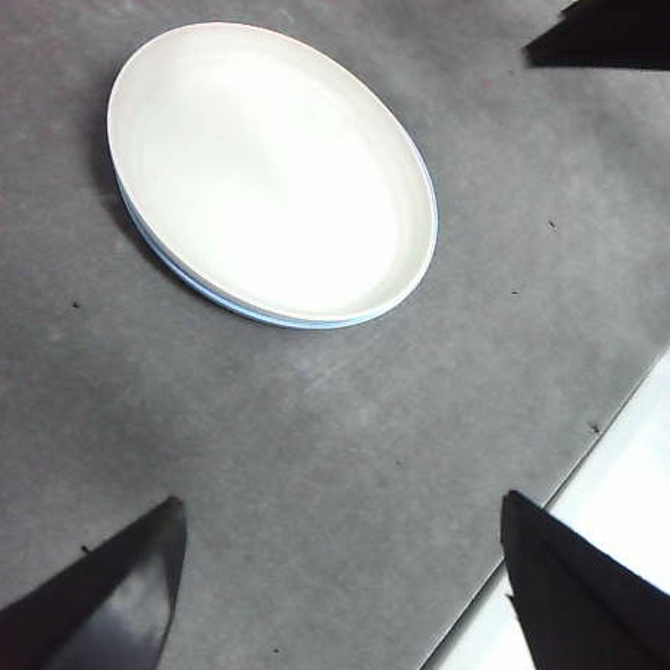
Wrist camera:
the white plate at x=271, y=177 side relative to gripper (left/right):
left
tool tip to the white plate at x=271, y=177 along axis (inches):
13
